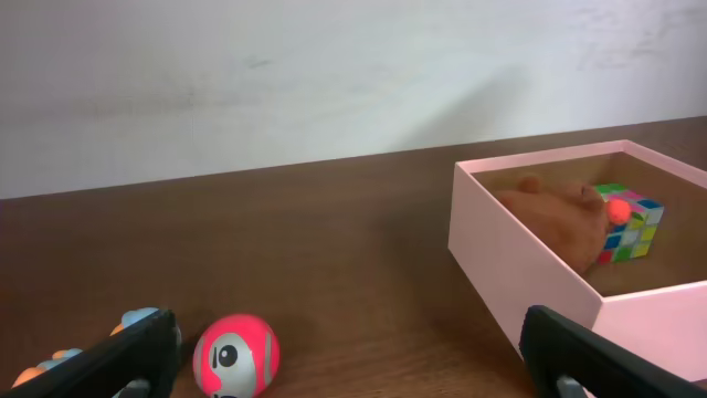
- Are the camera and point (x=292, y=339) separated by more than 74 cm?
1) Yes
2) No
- 2)
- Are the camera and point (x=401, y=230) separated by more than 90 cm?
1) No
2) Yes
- 1)
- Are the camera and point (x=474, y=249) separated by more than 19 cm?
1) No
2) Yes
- 2)
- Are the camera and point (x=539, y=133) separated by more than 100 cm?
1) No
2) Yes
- 1)
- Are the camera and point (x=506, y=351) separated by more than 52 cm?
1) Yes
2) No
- 2)
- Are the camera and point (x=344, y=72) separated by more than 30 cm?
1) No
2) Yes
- 2)
